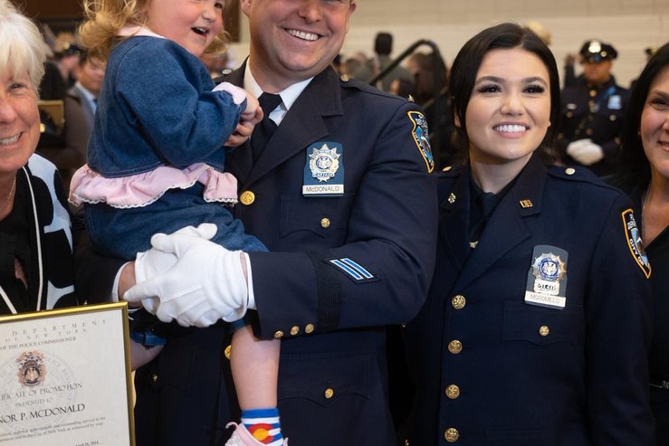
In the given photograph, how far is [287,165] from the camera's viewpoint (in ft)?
5.79

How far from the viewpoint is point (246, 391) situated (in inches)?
64.7

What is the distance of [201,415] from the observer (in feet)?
5.63

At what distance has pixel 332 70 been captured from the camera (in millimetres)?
1867

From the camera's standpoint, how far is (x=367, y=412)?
5.72 ft

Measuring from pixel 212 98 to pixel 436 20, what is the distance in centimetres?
1020

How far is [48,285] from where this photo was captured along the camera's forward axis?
178 centimetres

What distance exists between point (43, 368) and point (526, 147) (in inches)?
44.0

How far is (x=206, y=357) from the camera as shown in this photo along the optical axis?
172 cm

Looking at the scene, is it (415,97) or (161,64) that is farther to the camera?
(415,97)

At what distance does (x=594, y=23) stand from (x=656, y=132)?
902 centimetres

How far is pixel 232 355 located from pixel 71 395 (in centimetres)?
33

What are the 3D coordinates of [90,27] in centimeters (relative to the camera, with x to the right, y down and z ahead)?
(-57, -45, 196)

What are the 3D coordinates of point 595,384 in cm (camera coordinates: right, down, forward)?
(57, 35, 189)

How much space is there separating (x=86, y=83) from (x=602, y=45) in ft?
13.3

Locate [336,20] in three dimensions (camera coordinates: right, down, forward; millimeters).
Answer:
(4, -432, 1806)

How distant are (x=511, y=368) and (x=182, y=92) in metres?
0.92

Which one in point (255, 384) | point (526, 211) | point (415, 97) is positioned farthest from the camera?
point (415, 97)

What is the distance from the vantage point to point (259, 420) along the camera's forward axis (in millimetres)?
1631

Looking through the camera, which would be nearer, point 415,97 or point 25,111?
point 25,111

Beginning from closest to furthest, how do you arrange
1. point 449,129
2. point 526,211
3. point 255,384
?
point 255,384, point 526,211, point 449,129

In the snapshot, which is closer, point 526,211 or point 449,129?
point 526,211

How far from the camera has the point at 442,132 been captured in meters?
6.16
